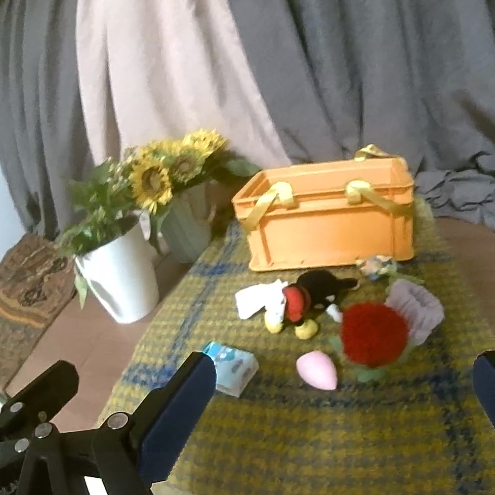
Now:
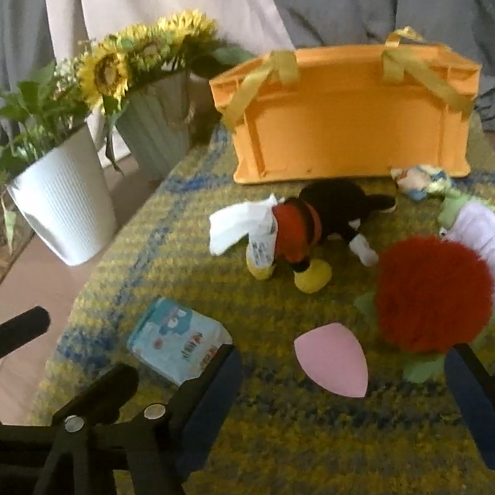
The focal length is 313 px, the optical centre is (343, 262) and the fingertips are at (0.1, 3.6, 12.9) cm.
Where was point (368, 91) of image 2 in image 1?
[338, 209]
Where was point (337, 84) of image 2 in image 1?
[318, 204]
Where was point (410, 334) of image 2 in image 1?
[358, 354]
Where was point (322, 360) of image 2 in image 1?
[312, 370]
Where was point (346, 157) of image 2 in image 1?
[327, 252]
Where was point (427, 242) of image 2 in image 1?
[366, 306]
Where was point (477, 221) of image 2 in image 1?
[400, 292]
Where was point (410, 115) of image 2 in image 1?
[368, 222]
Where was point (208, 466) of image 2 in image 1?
[246, 434]
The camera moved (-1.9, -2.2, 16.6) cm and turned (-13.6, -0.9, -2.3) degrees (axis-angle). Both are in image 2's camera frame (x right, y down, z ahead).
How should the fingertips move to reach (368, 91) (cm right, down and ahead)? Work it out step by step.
Match in image 1: (338, 209)
Lens distortion: too large to triangulate
Depth ≈ 28.3 cm
Right of the camera ≈ 2.5 cm
Down from the camera ≈ -17.3 cm
Offset = (right, down, depth) - fingertips = (2.5, -17.3, 28.3) - (0.1, 3.6, 12.9) = (2.4, -20.9, 15.4) cm
If I closed now, would that point be between the fingertips? no
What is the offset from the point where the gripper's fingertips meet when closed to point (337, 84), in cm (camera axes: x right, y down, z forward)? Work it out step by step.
Match in image 1: (318, 204)
Lens distortion: too large to triangulate
Depth ≈ 27.5 cm
Right of the camera ≈ -0.6 cm
Down from the camera ≈ -17.7 cm
Offset = (right, down, depth) - fingertips = (-0.6, -17.7, 27.5) - (0.1, 3.6, 12.9) = (-0.7, -21.3, 14.6) cm
If I closed now, would that point be between the fingertips? no
